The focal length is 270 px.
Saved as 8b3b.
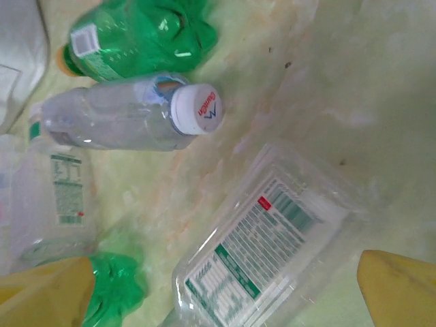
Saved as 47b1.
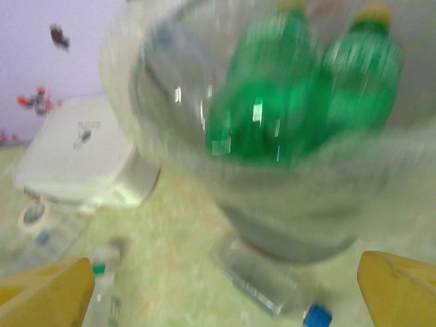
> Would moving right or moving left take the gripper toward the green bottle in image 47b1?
right
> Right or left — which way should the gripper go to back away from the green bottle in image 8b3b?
right
